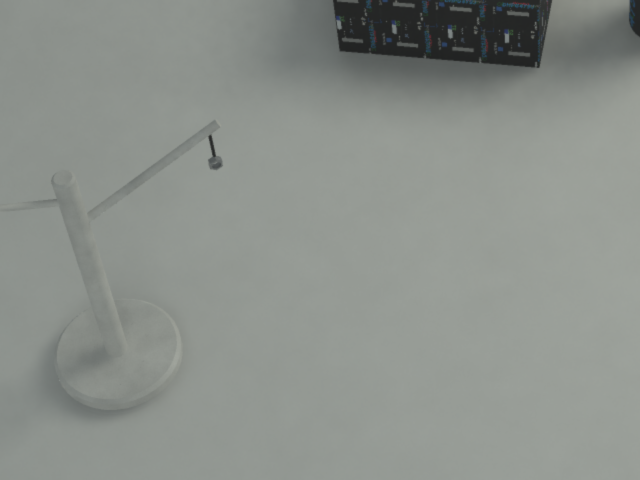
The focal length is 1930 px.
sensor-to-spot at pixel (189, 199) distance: 5.4 feet
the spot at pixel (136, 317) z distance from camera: 5.1 feet
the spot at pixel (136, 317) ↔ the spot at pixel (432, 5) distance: 1.2 feet
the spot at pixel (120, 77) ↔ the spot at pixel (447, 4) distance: 1.0 feet
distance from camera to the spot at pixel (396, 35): 5.6 feet
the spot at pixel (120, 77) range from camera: 5.7 feet
